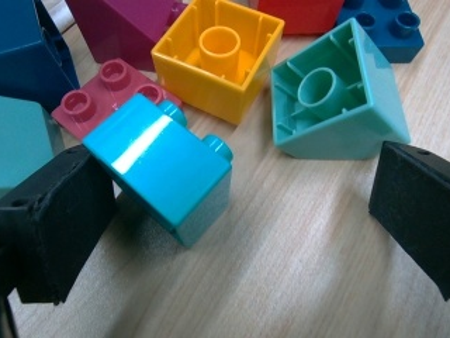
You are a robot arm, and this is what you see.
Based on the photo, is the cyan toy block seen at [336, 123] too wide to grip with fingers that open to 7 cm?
no
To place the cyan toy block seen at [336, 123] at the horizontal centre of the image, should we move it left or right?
left
